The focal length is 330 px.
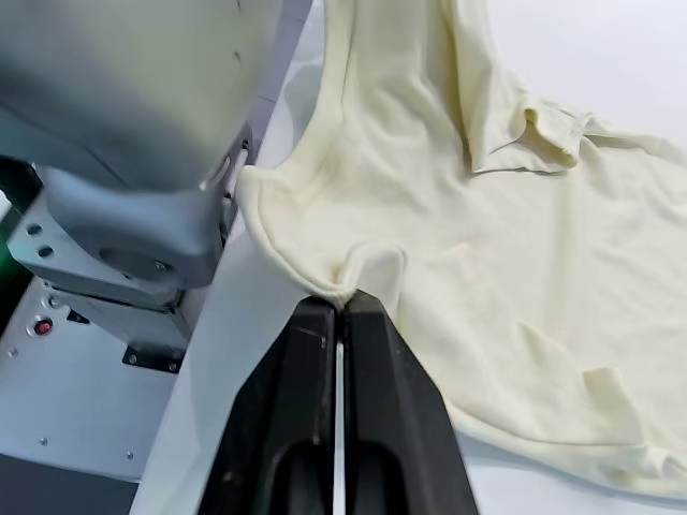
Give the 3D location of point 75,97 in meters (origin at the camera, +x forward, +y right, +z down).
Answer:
(0.078, -0.065, -0.043)

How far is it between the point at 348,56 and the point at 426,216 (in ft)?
0.319

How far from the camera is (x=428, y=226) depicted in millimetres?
178

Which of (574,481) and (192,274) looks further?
(192,274)

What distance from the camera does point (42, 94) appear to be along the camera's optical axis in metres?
0.075

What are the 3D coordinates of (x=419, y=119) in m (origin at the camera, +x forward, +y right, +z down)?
(0.195, 0.046, -0.093)

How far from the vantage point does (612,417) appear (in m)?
0.158

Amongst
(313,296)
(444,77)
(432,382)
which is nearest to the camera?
(432,382)

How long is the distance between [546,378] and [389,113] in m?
0.165

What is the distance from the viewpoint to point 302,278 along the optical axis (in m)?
0.092

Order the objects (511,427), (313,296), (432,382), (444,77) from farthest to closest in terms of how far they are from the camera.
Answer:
(444,77) > (511,427) > (313,296) > (432,382)

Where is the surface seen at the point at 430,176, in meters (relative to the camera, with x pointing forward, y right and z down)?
(0.189, 0.051, -0.057)

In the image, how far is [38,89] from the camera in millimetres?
74

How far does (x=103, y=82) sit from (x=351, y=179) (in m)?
0.111

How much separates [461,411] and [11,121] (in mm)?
179

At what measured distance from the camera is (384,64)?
18.8cm

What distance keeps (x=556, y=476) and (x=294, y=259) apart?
0.159m

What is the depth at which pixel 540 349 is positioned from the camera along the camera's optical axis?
0.164 m

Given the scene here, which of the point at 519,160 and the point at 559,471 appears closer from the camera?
the point at 559,471

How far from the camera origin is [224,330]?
136 mm

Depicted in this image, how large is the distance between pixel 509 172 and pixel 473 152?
34 mm

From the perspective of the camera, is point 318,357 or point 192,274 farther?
point 192,274

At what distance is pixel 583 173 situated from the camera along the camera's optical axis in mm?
238
